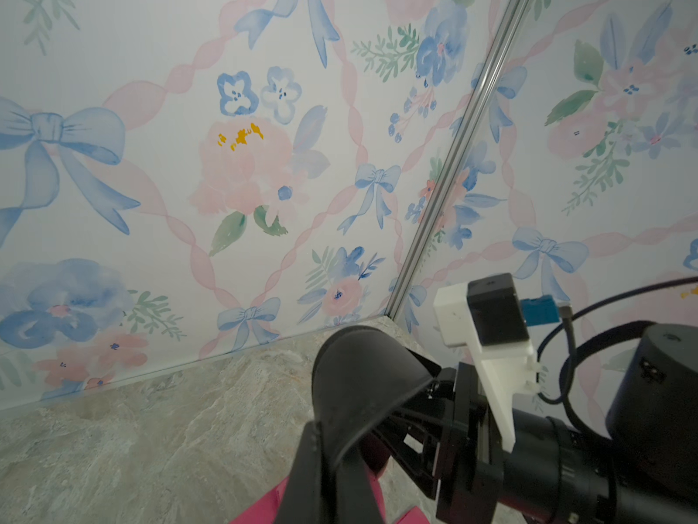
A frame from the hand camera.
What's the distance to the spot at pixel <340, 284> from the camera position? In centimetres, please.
The camera is 78.4 centimetres from the spot at pixel <340, 284>.
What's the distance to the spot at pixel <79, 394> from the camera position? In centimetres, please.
The camera is 43.4 centimetres from the spot at pixel <79, 394>.
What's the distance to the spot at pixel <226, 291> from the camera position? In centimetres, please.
The camera is 55.8 centimetres from the spot at pixel <226, 291>.
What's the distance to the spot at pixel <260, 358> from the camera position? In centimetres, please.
The camera is 62.3 centimetres from the spot at pixel <260, 358>.
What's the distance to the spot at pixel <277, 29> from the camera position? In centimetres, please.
The camera is 42.2 centimetres from the spot at pixel <277, 29>.
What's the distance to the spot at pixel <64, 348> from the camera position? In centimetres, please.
The camera is 41.2 centimetres from the spot at pixel <64, 348>.
